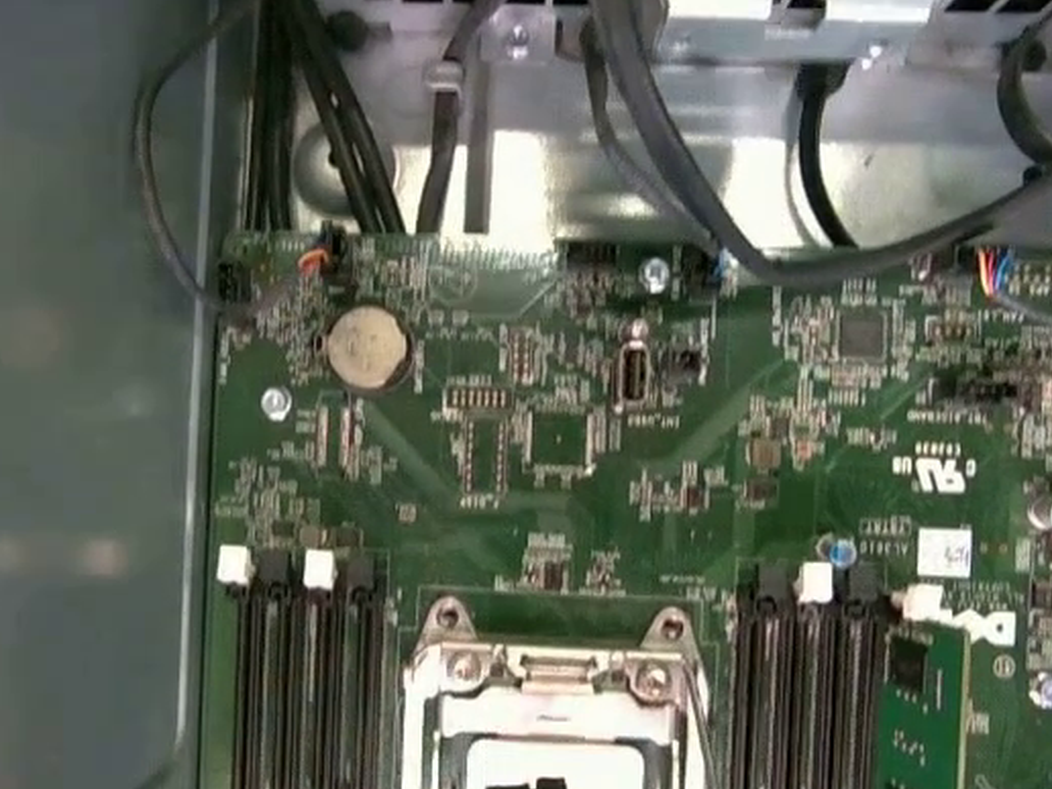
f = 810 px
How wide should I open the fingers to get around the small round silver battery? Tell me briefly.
Close to 21 millimeters.
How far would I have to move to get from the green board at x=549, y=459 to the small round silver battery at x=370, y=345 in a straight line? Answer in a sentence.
They're about 53 millimeters apart.
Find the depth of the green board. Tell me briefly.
Depth: 203 millimeters.
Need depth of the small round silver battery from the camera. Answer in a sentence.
It's about 200 millimeters away.
